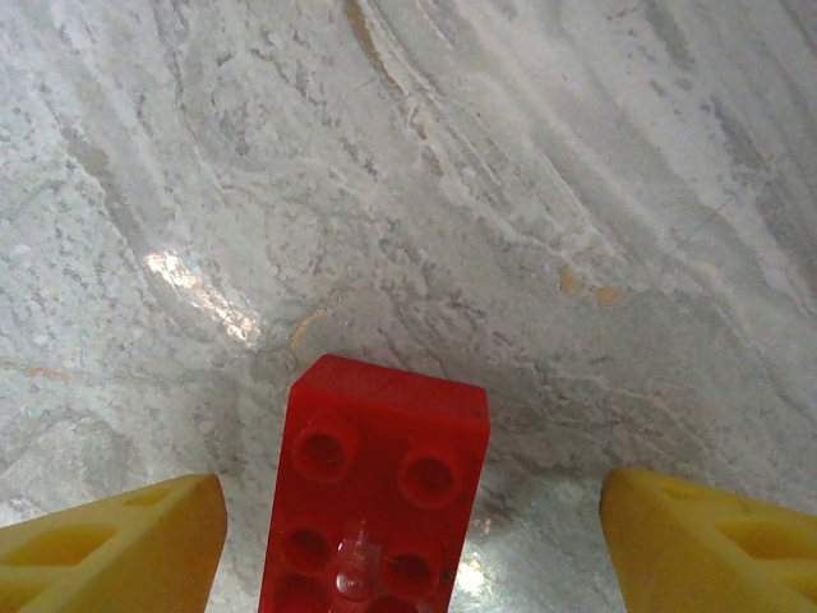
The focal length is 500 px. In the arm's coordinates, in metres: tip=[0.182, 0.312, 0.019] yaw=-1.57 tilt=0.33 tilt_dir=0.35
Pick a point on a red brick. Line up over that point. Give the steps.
Red brick: pixel (377, 492)
Going straight down, the gripper lands at: (415, 495)
Offset right in the image ≈ -0.004 m
Offset up in the image ≈ 0.008 m
Image right, in the arm's axes = (cos(yaw), sin(yaw)) = (cos(-1.57), sin(-1.57)) = (0.001, -1.000)
Image up, in the arm's axes = (-sin(yaw), cos(yaw)) = (1.000, 0.001)
Move = offset right * image right + offset up * image up = -0.004 * (0.001, -1.000) + 0.008 * (1.000, 0.001) = (0.008, 0.004) m
New position = tip + move = (0.182, 0.312) + (0.008, 0.004) = (0.190, 0.316) m
Length of the move = sqrt(0.008^2 + 0.004^2) = 0.009 m
Lined up before moving (within 0.02 m)? 0.009 < 0.02, so yes
